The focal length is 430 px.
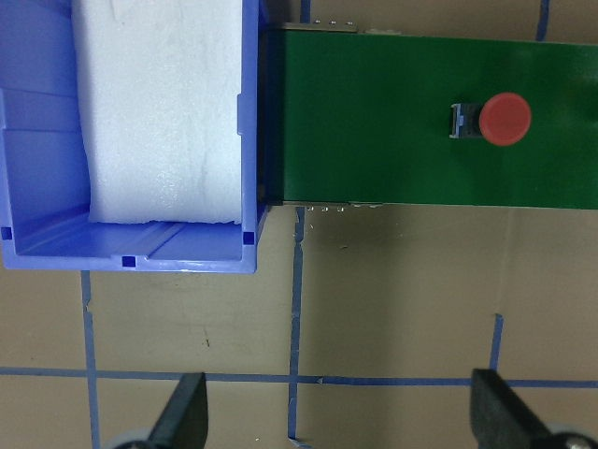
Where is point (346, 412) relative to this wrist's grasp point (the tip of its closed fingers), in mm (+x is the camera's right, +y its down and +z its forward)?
(42, 171, 372)

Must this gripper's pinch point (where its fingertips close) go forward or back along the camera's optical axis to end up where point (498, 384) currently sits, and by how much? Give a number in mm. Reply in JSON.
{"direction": "back", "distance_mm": 29}

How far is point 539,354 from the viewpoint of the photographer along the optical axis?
0.52 meters

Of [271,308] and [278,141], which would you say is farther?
[271,308]

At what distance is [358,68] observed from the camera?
0.38 m

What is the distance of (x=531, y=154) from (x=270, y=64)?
25.1 cm

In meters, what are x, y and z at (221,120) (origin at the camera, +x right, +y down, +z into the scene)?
(-0.078, -0.104, 0.424)

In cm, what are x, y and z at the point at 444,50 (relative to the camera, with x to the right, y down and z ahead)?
(12.5, -15.3, 37.9)

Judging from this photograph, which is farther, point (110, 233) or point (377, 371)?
point (377, 371)

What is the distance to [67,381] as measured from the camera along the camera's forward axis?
0.52 metres

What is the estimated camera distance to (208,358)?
51.5 centimetres

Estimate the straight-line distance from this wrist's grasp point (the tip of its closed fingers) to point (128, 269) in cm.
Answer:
24.0

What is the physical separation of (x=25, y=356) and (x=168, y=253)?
0.30m

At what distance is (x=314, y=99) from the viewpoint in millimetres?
385

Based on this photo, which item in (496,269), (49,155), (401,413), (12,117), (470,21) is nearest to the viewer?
(12,117)

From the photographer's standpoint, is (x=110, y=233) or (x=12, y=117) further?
(x=110, y=233)

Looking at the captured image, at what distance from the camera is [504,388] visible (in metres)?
0.13

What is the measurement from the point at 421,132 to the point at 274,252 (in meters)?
0.20

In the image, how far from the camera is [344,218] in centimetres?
48.3

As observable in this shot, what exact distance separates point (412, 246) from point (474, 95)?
0.18 m

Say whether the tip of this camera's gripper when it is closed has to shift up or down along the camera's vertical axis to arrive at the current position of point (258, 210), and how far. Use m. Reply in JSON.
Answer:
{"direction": "up", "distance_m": 0.071}

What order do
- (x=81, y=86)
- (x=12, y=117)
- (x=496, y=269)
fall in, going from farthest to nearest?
1. (x=496, y=269)
2. (x=81, y=86)
3. (x=12, y=117)

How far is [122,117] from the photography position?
0.42 m

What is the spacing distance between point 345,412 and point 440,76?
39.8 cm

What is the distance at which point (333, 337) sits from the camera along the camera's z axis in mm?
512

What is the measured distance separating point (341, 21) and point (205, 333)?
0.37 meters

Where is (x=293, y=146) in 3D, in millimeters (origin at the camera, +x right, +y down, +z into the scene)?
(-7, -72, 393)
